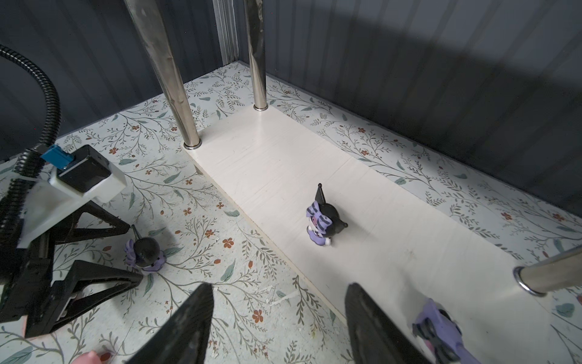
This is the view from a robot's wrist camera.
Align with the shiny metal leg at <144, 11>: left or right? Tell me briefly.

Left, that's it.

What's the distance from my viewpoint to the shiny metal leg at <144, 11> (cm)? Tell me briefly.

The depth is 21.9 centimetres.

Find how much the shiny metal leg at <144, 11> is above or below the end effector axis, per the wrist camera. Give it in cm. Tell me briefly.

Target offset 13.8 centimetres up.

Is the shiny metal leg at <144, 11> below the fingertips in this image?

No.

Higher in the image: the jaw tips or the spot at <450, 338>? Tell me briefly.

In the image, the jaw tips appear higher than the spot at <450, 338>.

